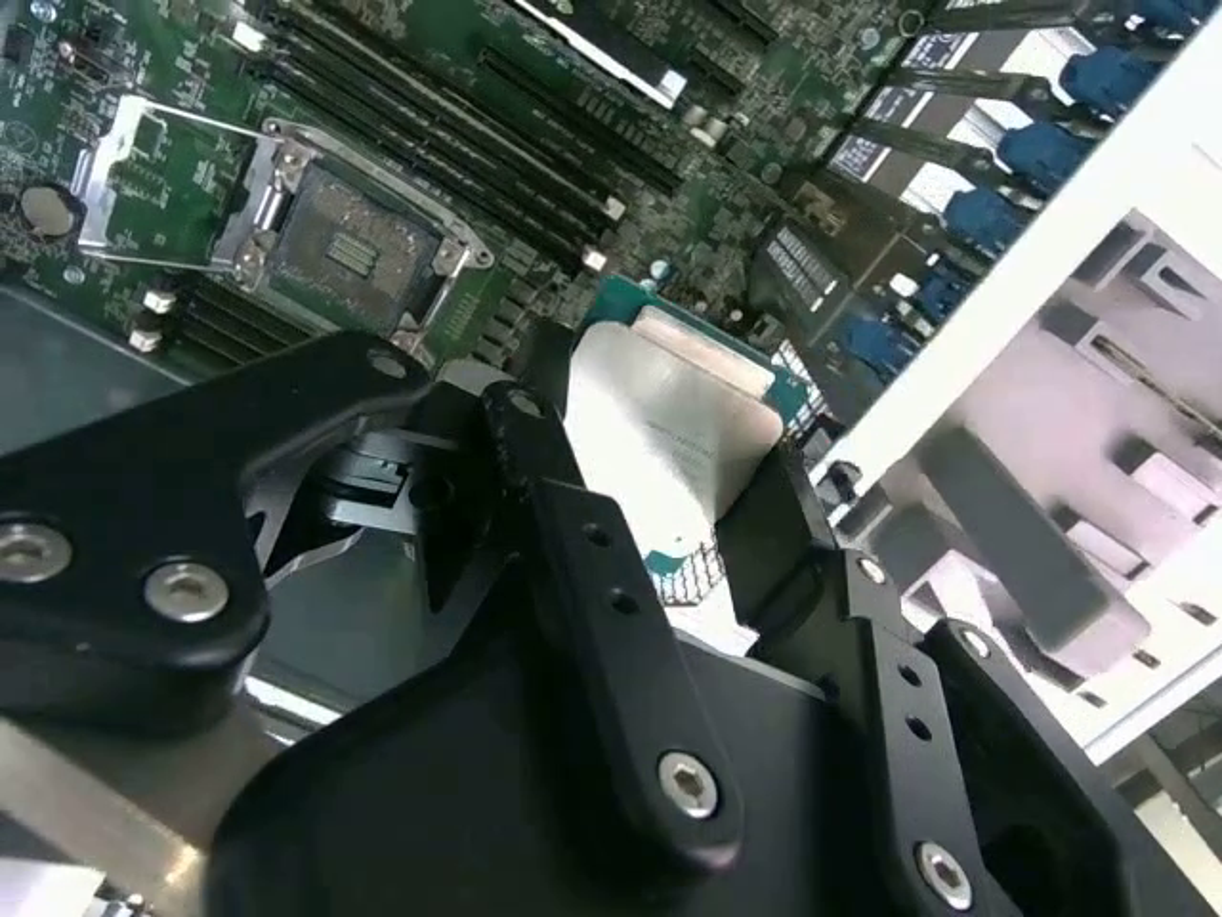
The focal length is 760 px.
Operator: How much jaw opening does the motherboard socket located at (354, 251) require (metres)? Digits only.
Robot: 0.075
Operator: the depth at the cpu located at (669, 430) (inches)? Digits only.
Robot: 5.6
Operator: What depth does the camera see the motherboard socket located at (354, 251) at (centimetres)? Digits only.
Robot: 32.0
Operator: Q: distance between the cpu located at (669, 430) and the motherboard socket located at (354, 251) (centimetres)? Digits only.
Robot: 23.0
